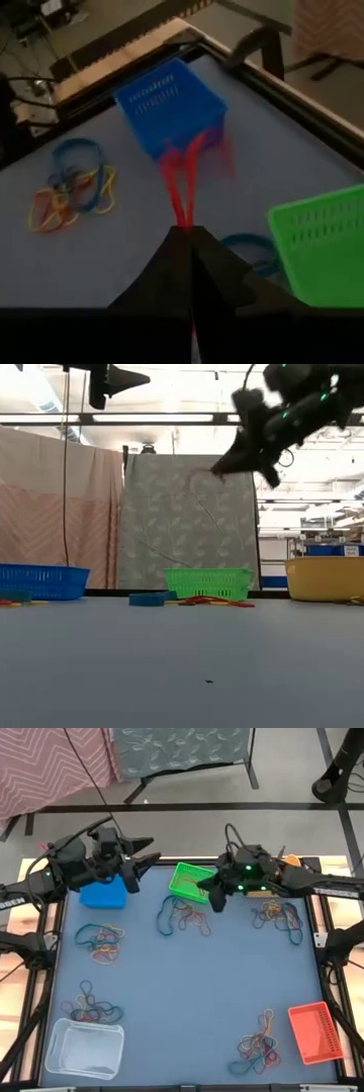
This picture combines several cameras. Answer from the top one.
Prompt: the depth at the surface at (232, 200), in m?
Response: The distance between the lens and the surface at (232, 200) is 0.378 m.

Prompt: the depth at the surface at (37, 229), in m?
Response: The distance between the lens and the surface at (37, 229) is 0.430 m.

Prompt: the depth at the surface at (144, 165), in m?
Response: The distance between the lens and the surface at (144, 165) is 0.452 m.

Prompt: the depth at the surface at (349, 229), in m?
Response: The distance between the lens and the surface at (349, 229) is 0.311 m.

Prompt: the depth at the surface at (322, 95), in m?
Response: The distance between the lens and the surface at (322, 95) is 1.642 m.

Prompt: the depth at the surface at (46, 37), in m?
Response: The distance between the lens and the surface at (46, 37) is 3.247 m.

